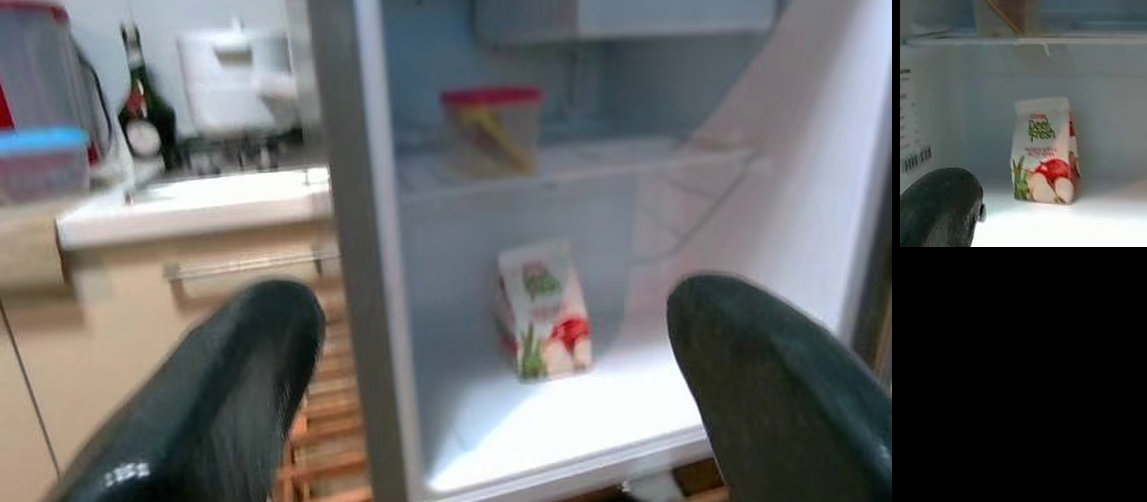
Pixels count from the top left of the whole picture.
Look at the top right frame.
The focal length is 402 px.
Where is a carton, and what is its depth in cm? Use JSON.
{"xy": [1043, 150], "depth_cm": 45.4}
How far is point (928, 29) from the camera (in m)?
0.462
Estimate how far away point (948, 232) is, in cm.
8.1
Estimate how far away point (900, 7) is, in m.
0.414
